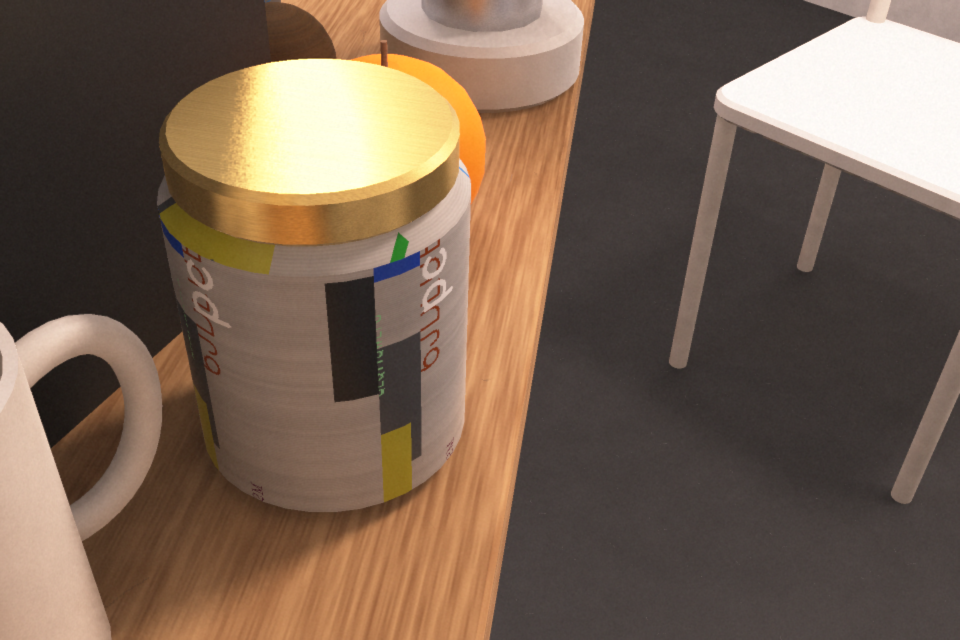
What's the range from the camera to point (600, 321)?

~1.67 m.

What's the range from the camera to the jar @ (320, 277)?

~0.24 m.

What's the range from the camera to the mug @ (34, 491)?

~0.21 m.

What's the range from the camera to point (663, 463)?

~1.43 m.

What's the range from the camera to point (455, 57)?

~0.49 m.

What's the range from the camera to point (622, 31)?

~2.61 m.

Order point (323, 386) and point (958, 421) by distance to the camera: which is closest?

Point (323, 386).

